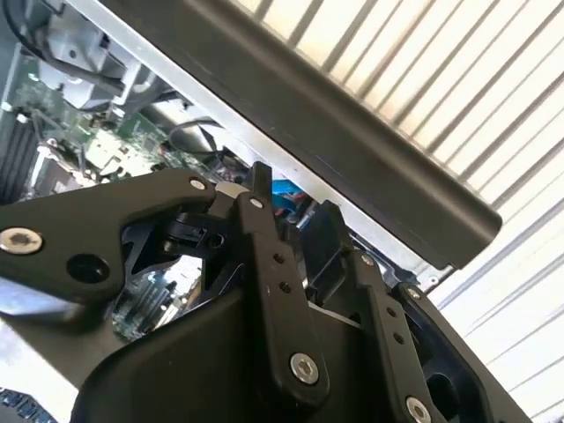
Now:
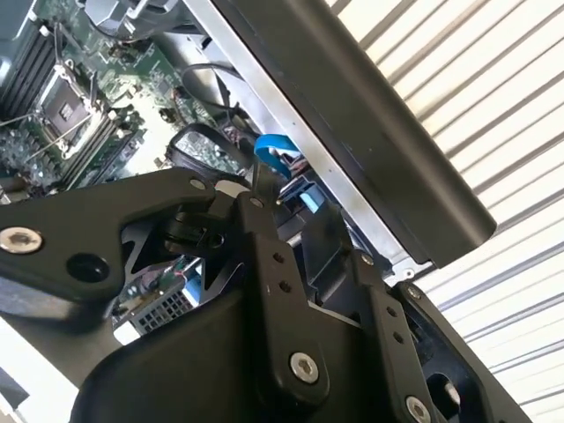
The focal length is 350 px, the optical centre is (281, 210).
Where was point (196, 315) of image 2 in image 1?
on the gripper
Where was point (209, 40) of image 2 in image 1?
[189, 99]
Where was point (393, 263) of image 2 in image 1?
[416, 273]
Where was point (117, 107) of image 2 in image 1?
[108, 173]
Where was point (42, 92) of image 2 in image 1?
[31, 174]
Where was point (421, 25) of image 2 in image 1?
[378, 35]
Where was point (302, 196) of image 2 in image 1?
hidden
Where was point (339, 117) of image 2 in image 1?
[336, 156]
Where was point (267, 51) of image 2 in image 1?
[256, 111]
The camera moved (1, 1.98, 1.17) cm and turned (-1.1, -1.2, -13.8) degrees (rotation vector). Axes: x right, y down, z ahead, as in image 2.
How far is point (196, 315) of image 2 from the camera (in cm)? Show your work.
Same point in image 1: it moves with the camera, so can't triangulate
Estimated depth ≈ 7.2 cm
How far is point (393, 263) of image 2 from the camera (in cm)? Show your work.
Same point in image 1: (416, 273)
Lens distortion: small
Corrected for the turn = (416, 273) rotated by (1.1, 1.2, 13.8) degrees = (406, 298)
Parallax in y = 298 − 263 = 35 px
Pixels from centre = 298 − 210 = 88 px
Depth = (focal length × move down − pixels from centre × move ahead) ÷ parallax = (350 × 1.98 − 88 × 1.17) ÷ 35 = (693 − 102.96) ÷ 35 = 590.04 ÷ 35 = 16.9 cm
